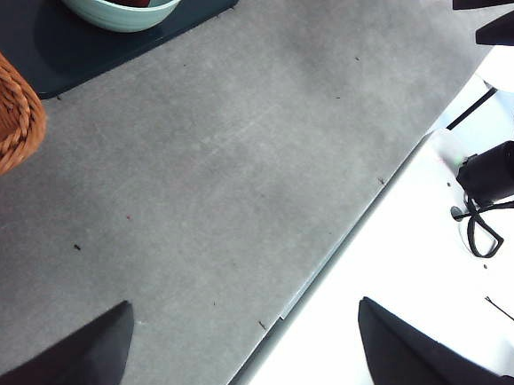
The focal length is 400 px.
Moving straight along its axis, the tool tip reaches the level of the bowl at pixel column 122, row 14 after 24 centimeters.
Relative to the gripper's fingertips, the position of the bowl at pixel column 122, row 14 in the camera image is higher.
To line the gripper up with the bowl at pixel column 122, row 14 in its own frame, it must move 11 centimeters up.
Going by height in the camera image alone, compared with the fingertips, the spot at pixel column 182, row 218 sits higher.
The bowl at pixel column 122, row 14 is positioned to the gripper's left.
